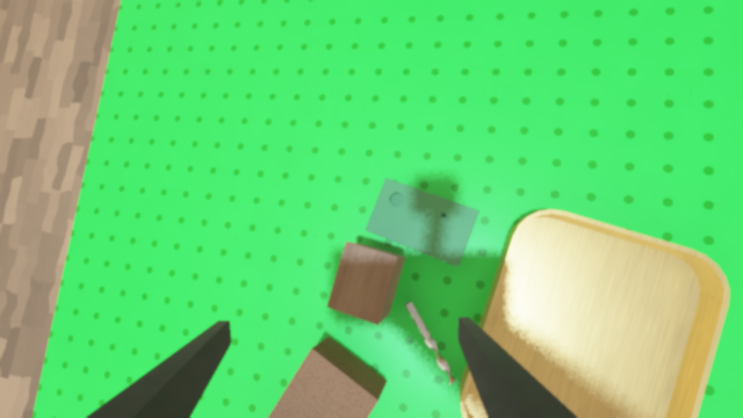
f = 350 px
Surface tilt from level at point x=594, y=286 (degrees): 0
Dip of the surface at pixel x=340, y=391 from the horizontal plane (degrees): 0
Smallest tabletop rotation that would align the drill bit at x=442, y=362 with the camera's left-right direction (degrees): 60
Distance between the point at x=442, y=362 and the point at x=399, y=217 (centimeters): 14.3
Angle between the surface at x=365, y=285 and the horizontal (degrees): 0
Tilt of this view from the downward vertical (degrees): 14
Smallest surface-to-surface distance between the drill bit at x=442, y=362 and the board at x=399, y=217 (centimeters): 4.8
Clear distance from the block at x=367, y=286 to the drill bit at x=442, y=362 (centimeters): 1.3
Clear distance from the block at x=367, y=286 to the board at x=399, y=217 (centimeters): 1.0
